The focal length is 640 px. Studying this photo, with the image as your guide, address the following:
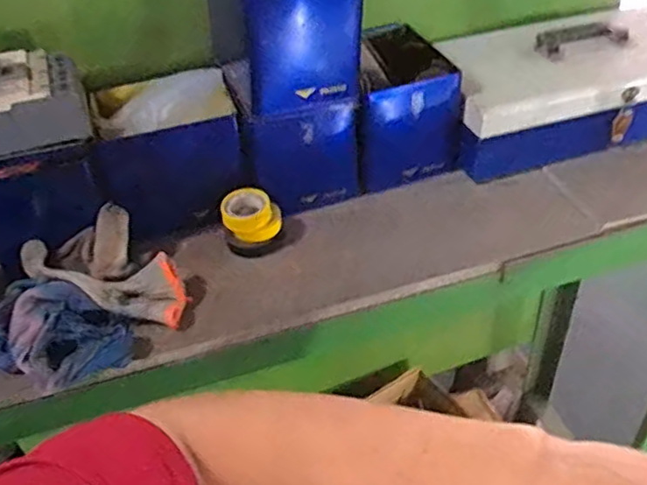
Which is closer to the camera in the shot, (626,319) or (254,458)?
(254,458)

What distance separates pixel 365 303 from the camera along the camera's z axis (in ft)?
2.19

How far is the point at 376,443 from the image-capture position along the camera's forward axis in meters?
0.35

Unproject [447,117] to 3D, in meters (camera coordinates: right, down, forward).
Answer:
(0.153, -0.153, 0.782)

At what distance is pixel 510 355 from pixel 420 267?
2.826 ft

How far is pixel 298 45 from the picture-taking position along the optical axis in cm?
64.5

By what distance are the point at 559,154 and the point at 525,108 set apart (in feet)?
0.34

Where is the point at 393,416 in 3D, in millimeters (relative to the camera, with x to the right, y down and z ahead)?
(41, 101, 370)

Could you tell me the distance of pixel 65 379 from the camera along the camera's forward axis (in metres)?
0.59

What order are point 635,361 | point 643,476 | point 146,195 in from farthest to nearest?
point 635,361 > point 146,195 > point 643,476

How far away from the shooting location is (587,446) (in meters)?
0.35

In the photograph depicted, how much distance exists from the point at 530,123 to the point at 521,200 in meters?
0.10

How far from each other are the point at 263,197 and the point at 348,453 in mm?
412

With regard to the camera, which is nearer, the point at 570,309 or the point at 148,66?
the point at 148,66

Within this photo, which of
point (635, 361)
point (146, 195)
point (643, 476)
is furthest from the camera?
point (635, 361)

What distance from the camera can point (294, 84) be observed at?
2.191 feet

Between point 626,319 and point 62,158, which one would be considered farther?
point 626,319

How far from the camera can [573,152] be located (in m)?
0.82

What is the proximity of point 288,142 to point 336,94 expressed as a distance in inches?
2.93

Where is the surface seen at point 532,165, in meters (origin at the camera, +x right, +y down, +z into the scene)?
(0.268, -0.099, 0.812)

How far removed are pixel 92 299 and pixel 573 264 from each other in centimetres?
53.2

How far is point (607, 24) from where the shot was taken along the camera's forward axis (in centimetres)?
88.2

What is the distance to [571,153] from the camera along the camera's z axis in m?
0.81
